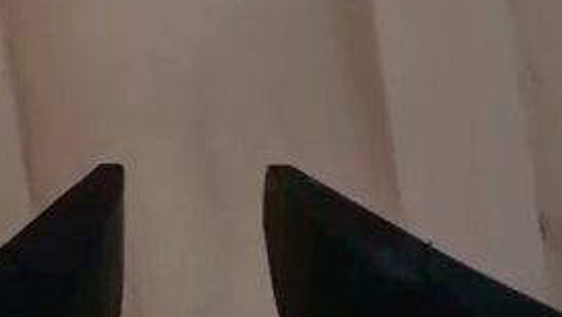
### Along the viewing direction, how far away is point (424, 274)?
76 mm, roughly.

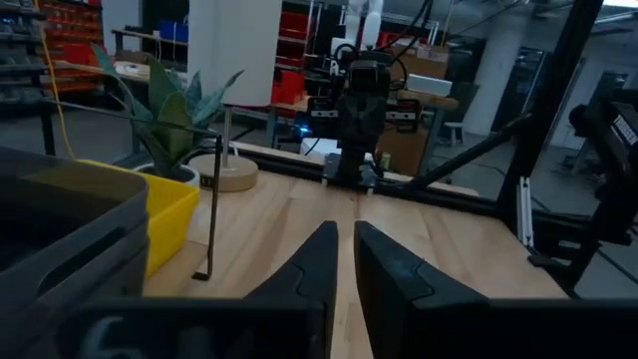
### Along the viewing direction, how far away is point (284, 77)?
2639 mm, roughly.

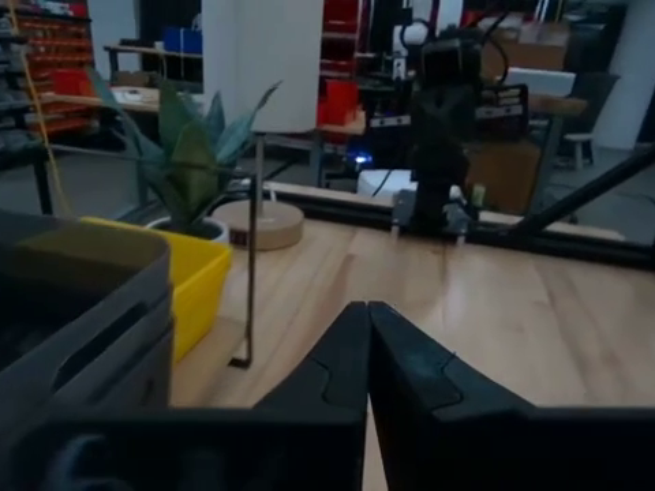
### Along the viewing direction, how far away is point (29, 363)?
152 mm, roughly.

